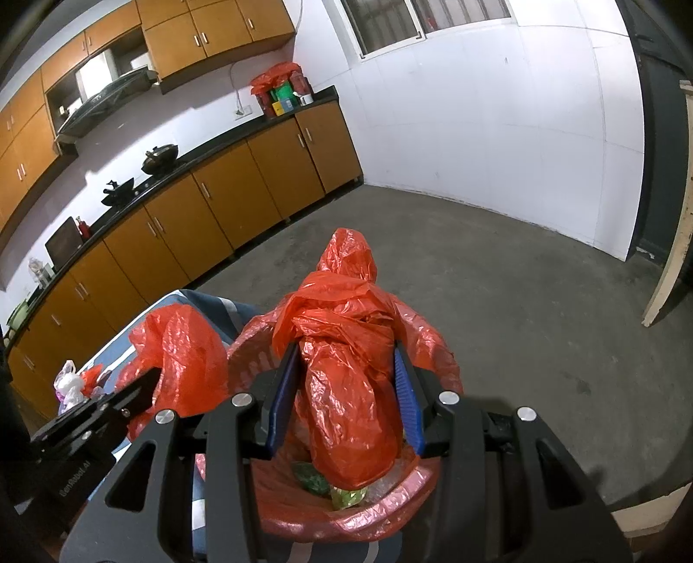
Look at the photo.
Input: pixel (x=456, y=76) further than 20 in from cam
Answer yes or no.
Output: yes
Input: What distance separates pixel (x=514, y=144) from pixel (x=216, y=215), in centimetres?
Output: It's about 174.0 cm.
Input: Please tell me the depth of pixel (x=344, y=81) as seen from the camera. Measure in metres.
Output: Depth: 1.474 m.
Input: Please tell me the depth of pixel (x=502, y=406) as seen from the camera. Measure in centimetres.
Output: It's about 56.1 cm away.
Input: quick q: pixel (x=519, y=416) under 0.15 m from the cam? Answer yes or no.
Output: yes
